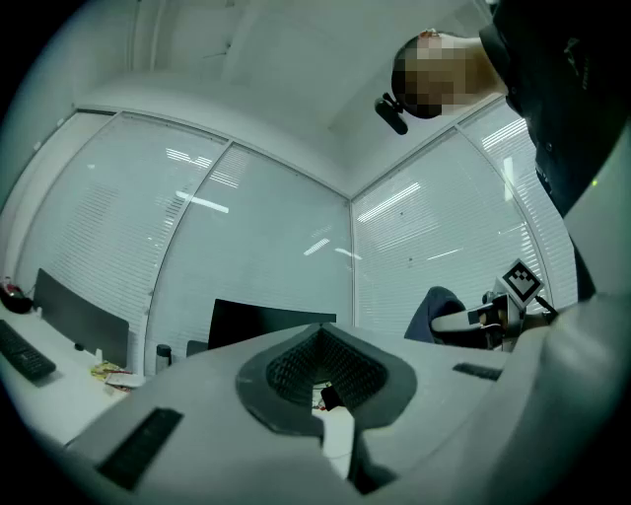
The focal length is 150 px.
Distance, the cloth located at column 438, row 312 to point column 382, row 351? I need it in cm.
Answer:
About 21 centimeters apart.
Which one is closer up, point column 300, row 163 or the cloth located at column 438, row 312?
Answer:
The cloth located at column 438, row 312, I think.
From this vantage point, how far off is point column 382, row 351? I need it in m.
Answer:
Somewhere near 0.07 meters.
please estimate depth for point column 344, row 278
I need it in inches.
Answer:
The depth is 47 inches.
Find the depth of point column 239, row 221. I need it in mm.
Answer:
The depth is 857 millimeters.
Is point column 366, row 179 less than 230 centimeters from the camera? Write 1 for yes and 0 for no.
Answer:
1
